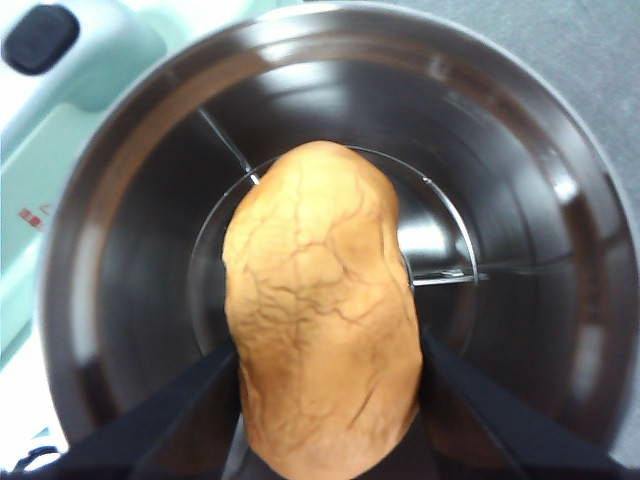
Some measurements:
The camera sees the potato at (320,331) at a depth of 98 mm.
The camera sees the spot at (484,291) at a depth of 172 mm.
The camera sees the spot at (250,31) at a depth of 116 mm.
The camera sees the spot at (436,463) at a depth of 103 mm.
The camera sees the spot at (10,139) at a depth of 130 mm.
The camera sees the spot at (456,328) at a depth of 180 mm.
